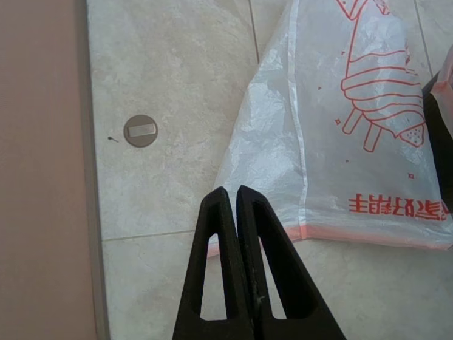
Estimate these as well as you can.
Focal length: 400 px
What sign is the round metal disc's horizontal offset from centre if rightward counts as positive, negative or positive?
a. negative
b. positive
a. negative
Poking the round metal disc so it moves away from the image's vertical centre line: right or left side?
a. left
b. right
b. right
